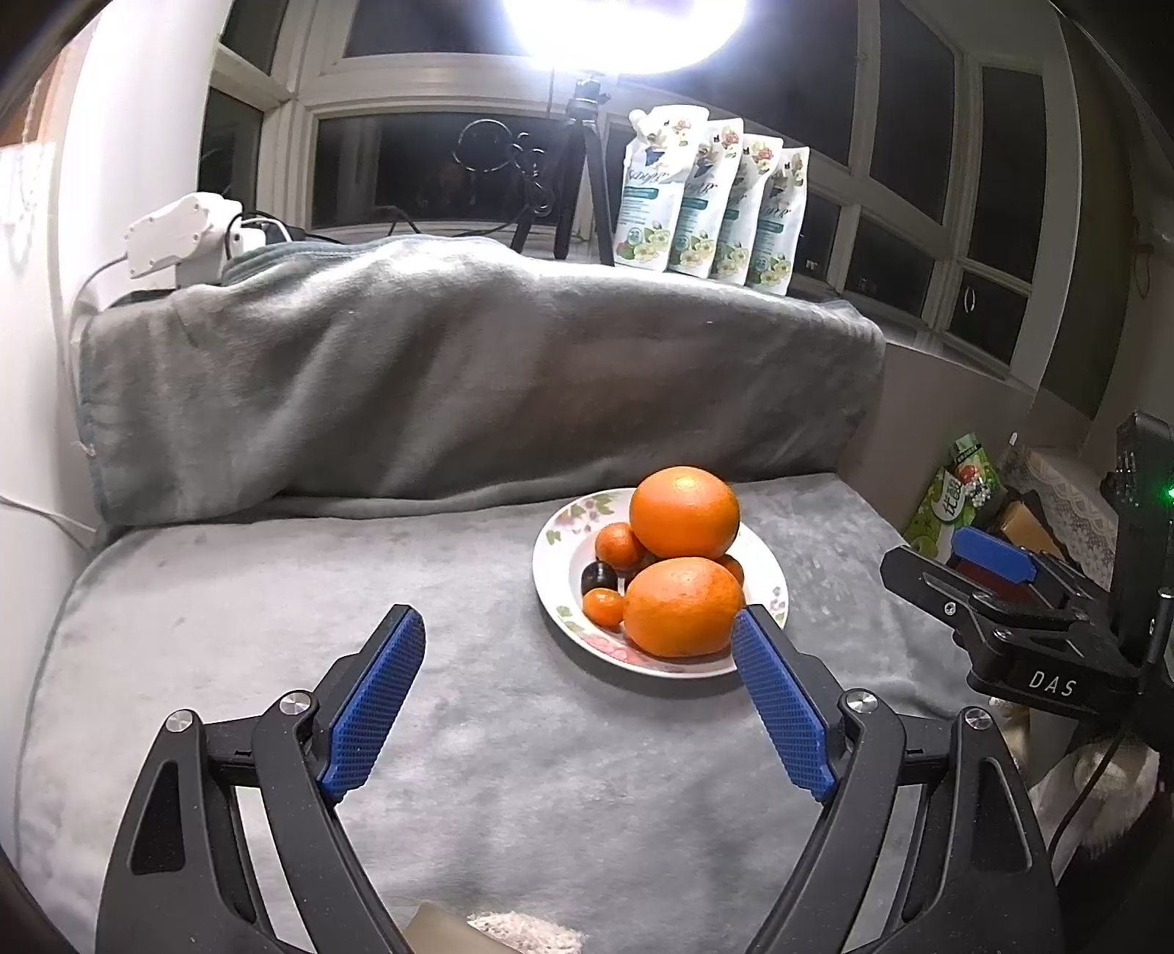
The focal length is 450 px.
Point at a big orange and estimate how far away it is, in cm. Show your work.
Pixel: (682, 511)
Edge pixels: (629, 511), (739, 513)
Size in the image = √((739 - 629)² + (513 - 511)²) = 110 px
True size ≈ 7.1 cm
Depth = focal length · true size / size in the image = 450 · 7.1 / 110 = 29.0 cm
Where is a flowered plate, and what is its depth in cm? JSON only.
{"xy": [564, 548], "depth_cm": 31.7}
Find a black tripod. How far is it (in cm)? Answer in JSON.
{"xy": [585, 147], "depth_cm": 34.3}
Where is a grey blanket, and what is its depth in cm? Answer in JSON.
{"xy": [417, 372], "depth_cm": 31.3}
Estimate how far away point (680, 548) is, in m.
0.272
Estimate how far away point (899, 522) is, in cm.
68.7
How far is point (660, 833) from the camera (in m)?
0.171
